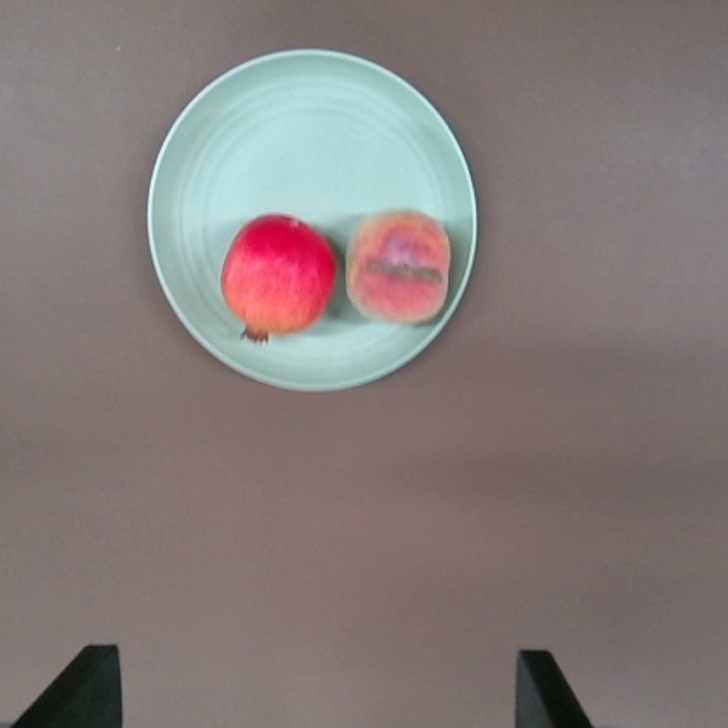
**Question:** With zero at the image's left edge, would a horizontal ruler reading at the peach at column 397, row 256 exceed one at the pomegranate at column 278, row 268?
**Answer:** yes

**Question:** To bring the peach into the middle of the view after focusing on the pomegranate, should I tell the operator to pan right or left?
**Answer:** right

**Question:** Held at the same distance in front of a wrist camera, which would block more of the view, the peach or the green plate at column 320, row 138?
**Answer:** the green plate

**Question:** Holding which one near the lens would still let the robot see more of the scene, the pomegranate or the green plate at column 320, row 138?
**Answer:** the pomegranate

